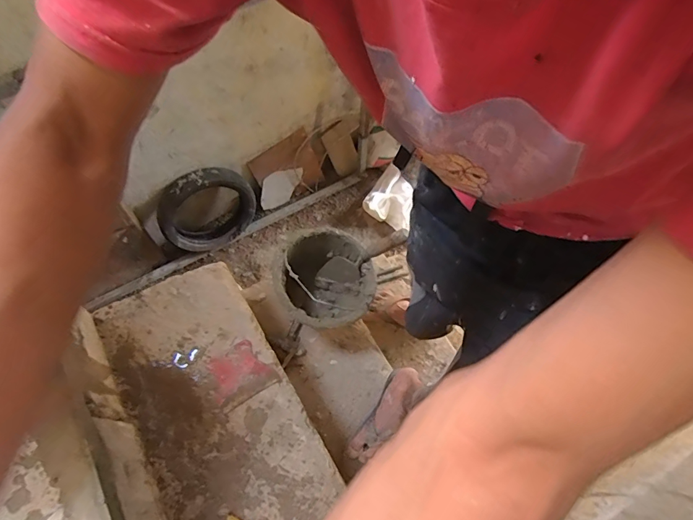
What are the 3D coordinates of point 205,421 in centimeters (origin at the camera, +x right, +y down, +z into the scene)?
(-26.9, 30.9, 77.0)

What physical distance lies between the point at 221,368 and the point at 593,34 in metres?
0.778

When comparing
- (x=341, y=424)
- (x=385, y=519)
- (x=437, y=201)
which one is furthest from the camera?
(x=341, y=424)

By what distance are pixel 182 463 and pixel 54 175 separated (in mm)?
661

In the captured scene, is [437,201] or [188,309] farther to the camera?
[188,309]

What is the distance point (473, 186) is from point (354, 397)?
0.797 meters

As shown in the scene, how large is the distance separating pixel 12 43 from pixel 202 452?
3.849 ft

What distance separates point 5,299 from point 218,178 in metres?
1.870

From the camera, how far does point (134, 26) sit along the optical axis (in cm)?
21.9

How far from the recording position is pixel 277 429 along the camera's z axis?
30.29 inches

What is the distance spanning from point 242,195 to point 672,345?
2089mm

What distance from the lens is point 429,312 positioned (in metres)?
0.817

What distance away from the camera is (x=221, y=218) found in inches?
90.99

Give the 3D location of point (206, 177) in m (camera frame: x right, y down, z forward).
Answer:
(-0.652, -0.381, 1.918)

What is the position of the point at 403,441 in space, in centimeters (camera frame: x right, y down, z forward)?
(3.3, 10.5, 24.0)

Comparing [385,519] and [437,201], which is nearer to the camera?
[385,519]

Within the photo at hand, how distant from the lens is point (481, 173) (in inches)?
13.31

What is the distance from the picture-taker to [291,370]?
3.472 ft

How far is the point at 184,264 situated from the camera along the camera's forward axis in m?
2.174

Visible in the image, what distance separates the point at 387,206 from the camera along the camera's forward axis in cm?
239.5

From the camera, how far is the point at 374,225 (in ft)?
7.894

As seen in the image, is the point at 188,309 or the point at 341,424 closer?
the point at 188,309

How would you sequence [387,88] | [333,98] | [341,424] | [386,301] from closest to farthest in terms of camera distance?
[387,88] → [341,424] → [386,301] → [333,98]
